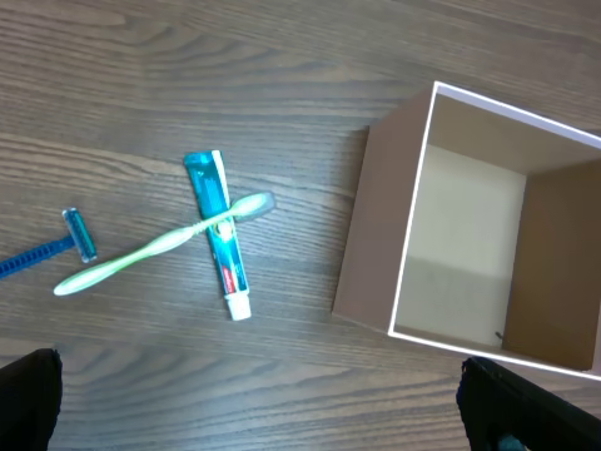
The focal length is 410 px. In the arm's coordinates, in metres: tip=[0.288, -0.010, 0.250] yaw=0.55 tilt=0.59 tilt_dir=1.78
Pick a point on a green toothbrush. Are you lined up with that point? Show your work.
Green toothbrush: pixel (155, 252)
Spot straight below the gripper: (195, 293)
Gap right in the picture ≈ -0.033 m
Gap up in the picture ≈ 0.034 m
Picture right, in the arm's axes = (cos(yaw), sin(yaw)) = (cos(0.55), sin(0.55)) = (0.853, 0.523)
Picture up, in the arm's axes = (-sin(yaw), cos(yaw)) = (-0.523, 0.853)
Move = gap right * picture right + gap up * picture up = -0.033 * (0.853, 0.523) + 0.034 * (-0.523, 0.853) = (-0.046, 0.012) m
Target = tip + move = (0.288, -0.010) + (-0.046, 0.012) = (0.242, 0.002) m
Length of the move = sqrt((-0.046)^2 + 0.012^2) = 0.048 m
Lined up (within 0.02 m)? 0.048 >= 0.02, so no
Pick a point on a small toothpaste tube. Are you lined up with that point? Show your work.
Small toothpaste tube: pixel (218, 238)
Spot straight below the gripper: (195, 293)
Gap right in the picture ≈ 0.017 m
Gap up in the picture ≈ 0.046 m
Picture right, in the arm's axes = (cos(yaw), sin(yaw)) = (cos(0.55), sin(0.55)) = (0.853, 0.523)
Picture up, in the arm's axes = (-sin(yaw), cos(yaw)) = (-0.523, 0.853)
Move = gap right * picture right + gap up * picture up = 0.017 * (0.853, 0.523) + 0.046 * (-0.523, 0.853) = (-0.010, 0.048) m
Target = tip + move = (0.288, -0.010) + (-0.010, 0.048) = (0.278, 0.038) m
Length of the move = sqrt((-0.010)^2 + 0.048^2) = 0.049 m
Lined up (within 0.02 m)? 0.049 >= 0.02, so no
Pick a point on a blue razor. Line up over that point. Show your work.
Blue razor: pixel (18, 258)
Spot straight below the gripper: (195, 293)
Gap right in the picture ≈ -0.138 m
Gap up in the picture ≈ 0.028 m
Picture right, in the arm's axes = (cos(yaw), sin(yaw)) = (cos(0.55), sin(0.55)) = (0.853, 0.523)
Picture up, in the arm's axes = (-sin(yaw), cos(yaw)) = (-0.523, 0.853)
Move = gap right * picture right + gap up * picture up = -0.138 * (0.853, 0.523) + 0.028 * (-0.523, 0.853) = (-0.132, -0.048) m
Target = tip + move = (0.288, -0.010) + (-0.132, -0.048) = (0.156, -0.058) m
Length of the move = sqrt((-0.132)^2 + (-0.048)^2) = 0.140 m
Lined up before moving (within 0.02 m)? 0.140 >= 0.02, so no
